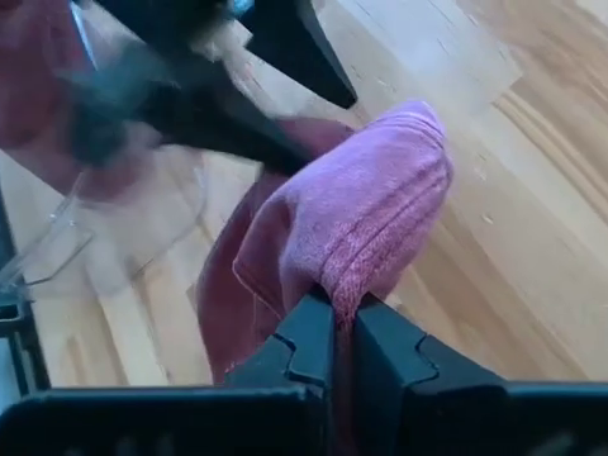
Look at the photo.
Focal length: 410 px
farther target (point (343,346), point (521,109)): point (521,109)
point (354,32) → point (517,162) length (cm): 13.7
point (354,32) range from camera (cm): 27.2
